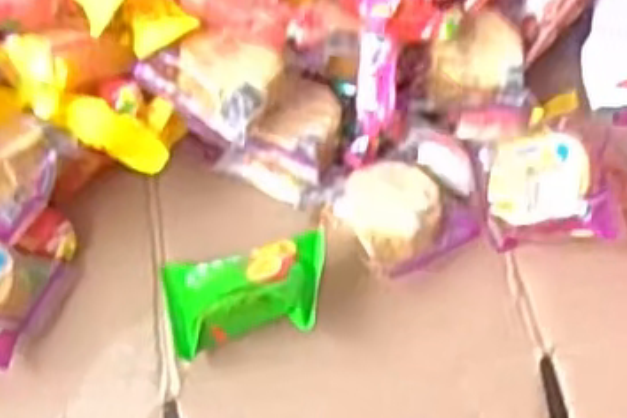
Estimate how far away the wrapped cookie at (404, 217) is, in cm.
41.4
